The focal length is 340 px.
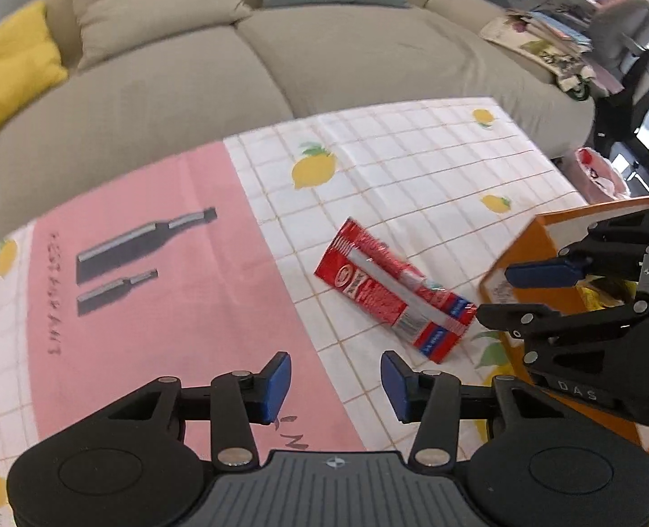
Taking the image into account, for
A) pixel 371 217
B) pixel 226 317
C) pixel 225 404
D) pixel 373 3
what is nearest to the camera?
pixel 225 404

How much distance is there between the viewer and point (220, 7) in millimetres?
625

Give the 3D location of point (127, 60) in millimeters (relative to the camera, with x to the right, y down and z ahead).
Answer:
(-428, -445, 538)

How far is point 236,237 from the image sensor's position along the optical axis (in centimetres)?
33.1

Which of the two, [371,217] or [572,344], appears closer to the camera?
[572,344]

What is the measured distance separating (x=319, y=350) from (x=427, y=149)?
31.2 centimetres

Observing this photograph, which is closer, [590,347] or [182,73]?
[590,347]

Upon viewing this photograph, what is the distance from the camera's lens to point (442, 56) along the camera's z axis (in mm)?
603

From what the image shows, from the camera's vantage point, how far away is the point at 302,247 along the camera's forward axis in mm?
329

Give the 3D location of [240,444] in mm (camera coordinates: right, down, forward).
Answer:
(-18, 39, 64)

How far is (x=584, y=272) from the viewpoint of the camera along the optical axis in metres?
0.151

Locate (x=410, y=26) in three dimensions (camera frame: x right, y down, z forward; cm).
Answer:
(21.4, -61.5, 68.7)

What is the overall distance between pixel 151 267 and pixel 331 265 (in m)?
0.181

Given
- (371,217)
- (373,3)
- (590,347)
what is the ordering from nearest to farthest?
(590,347)
(371,217)
(373,3)

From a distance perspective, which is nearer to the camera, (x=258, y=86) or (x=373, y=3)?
(x=258, y=86)

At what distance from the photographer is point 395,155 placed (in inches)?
16.29

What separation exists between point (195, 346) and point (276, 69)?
518 millimetres

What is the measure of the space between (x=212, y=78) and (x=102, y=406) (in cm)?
52.3

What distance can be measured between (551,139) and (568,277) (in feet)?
2.846

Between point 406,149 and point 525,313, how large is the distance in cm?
32.3

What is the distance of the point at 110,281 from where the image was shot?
29.6 centimetres

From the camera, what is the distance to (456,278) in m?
0.319

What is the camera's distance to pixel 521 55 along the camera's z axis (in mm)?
735
